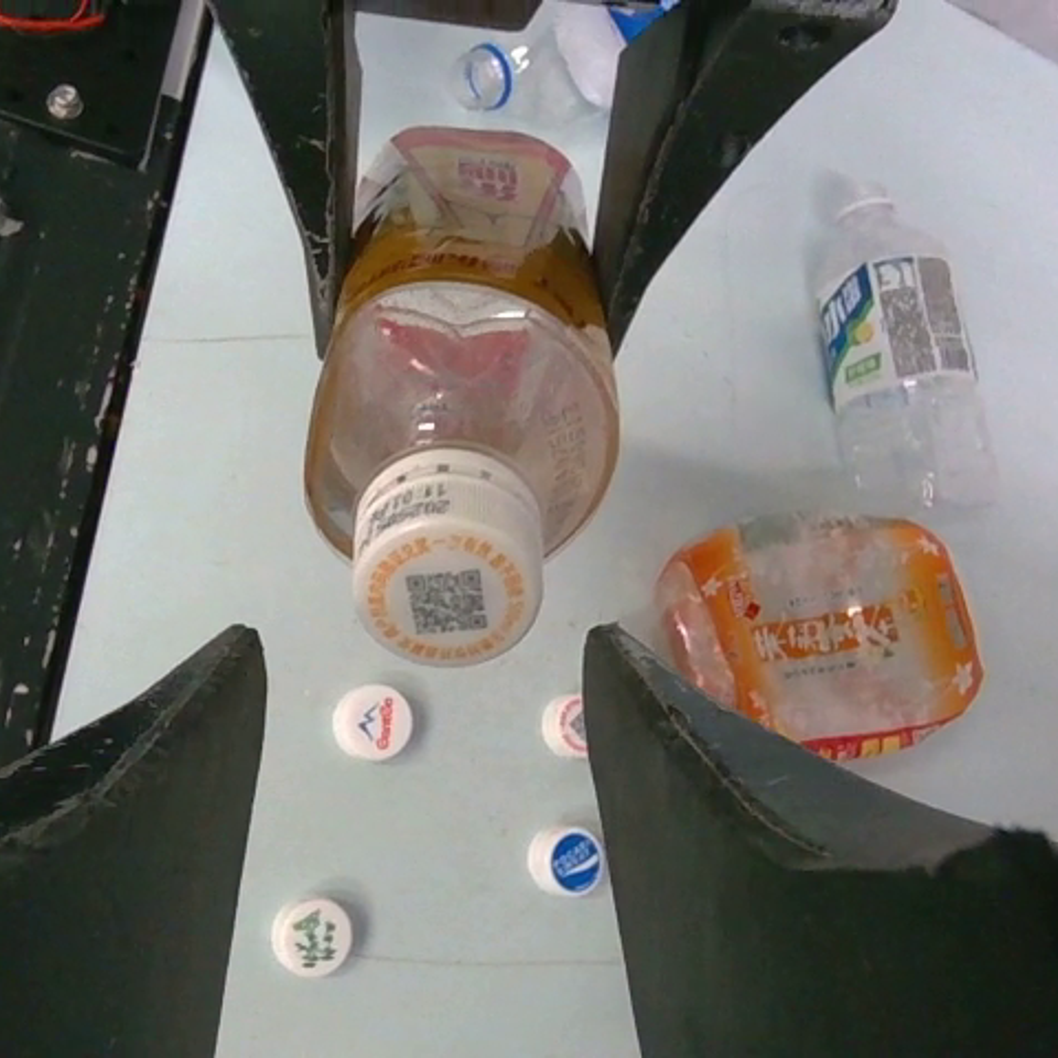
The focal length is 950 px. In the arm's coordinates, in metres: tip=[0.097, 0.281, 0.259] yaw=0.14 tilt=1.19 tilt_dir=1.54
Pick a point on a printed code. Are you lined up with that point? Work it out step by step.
Printed code: pixel (446, 594)
Going straight down, the gripper lands at: (420, 644)
Offset right in the image ≈ 0.001 m
Offset up in the image ≈ 0.006 m
Image right, in the arm's axes = (cos(yaw), sin(yaw)) = (cos(0.14), sin(0.14)) = (0.990, 0.140)
Image up, in the arm's axes = (-sin(yaw), cos(yaw)) = (-0.140, 0.990)
Move = offset right × image right + offset up × image up = 0.001 × (0.990, 0.140) + 0.006 × (-0.140, 0.990) = (0.000, 0.006) m
Target = tip + move = (0.097, 0.281) + (0.000, 0.006) = (0.097, 0.287) m
Distance to move = √(0.000² + 0.006²) = 0.006 m
Lined up (within 0.02 m)? 0.006 < 0.02, so yes
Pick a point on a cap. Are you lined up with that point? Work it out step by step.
Cap: pixel (309, 924)
Going straight down, the gripper lands at: (420, 644)
Offset right in the image ≈ 0.050 m (measured in the arm's xy plane; from this camera angle, the point appears left of the landing spot)
Offset up in the image ≈ -0.072 m
Image right, in the arm's axes = (cos(yaw), sin(yaw)) = (cos(0.14), sin(0.14)) = (0.990, 0.140)
Image up, in the arm's axes = (-sin(yaw), cos(yaw)) = (-0.140, 0.990)
Move = offset right × image right + offset up × image up = 0.050 × (0.990, 0.140) + (-0.072) × (-0.140, 0.990) = (0.060, -0.064) m
Target = tip + move = (0.097, 0.281) + (0.060, -0.064) = (0.157, 0.217) m
Distance to move = √(0.060² + (-0.064)²) = 0.088 m
Lined up (within 0.02 m)? 0.088 ≥ 0.02, so no
